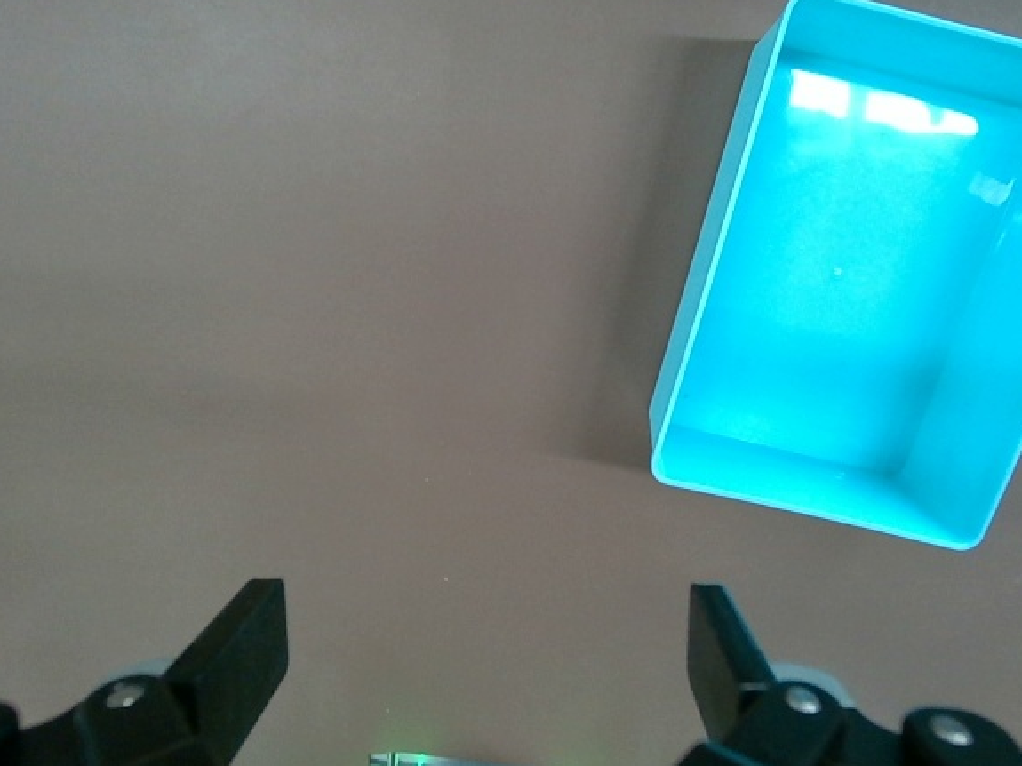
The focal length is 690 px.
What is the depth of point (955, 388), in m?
0.521
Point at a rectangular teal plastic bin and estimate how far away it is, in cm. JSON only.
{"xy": [900, 253], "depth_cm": 52.6}
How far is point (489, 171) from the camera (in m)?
0.522
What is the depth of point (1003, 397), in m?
0.462
